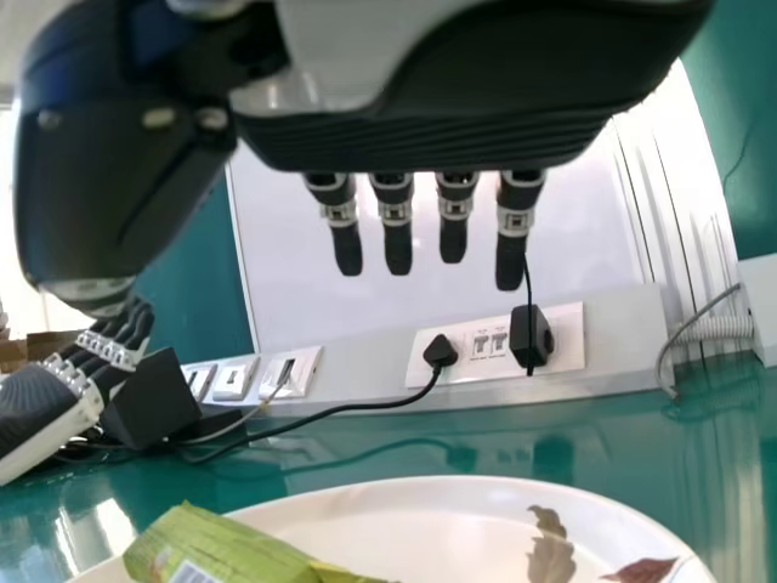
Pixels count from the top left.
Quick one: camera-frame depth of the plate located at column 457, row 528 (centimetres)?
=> About 22.3 cm.
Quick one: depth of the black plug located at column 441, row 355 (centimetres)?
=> About 53.1 cm.
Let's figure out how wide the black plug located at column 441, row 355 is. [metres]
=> About 0.038 m.
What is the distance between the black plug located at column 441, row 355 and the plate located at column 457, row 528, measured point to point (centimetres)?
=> About 31.3 cm.
